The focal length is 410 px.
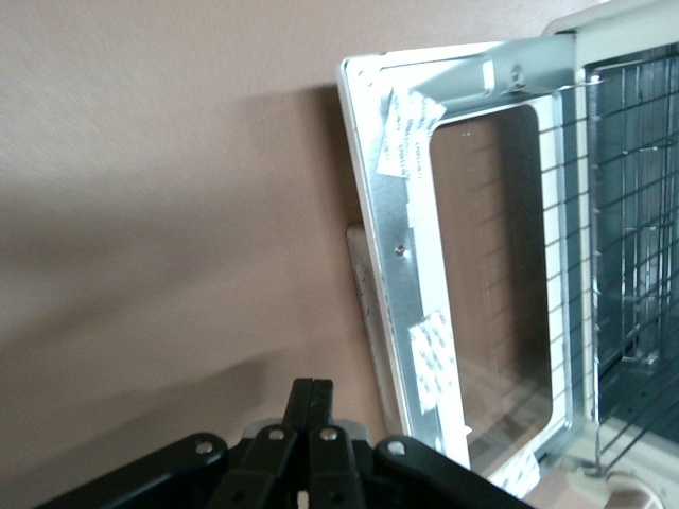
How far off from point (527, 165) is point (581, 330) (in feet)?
0.43

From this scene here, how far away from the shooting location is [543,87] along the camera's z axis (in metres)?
0.23

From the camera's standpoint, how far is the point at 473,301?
285mm

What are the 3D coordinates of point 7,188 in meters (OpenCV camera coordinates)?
(-0.113, -0.023, 0.137)

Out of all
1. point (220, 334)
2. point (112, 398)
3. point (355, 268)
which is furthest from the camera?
point (355, 268)

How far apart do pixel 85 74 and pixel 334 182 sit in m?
0.11

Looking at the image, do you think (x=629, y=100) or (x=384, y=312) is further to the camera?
(x=629, y=100)

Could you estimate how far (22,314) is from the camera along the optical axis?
14.3cm

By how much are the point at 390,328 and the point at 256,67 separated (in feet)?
0.44

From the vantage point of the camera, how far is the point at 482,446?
0.30m

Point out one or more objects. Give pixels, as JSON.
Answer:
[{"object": "wire rack", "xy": [637, 211]}]

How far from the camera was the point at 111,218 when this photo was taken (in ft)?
0.51

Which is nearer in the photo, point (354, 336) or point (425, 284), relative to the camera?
point (425, 284)

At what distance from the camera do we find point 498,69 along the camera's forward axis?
204 mm

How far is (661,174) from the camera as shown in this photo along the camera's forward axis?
12.53 inches

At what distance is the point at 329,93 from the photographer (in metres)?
0.20

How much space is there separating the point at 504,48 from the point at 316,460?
20.7 centimetres

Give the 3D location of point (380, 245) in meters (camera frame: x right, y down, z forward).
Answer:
(0.016, -0.004, 0.183)
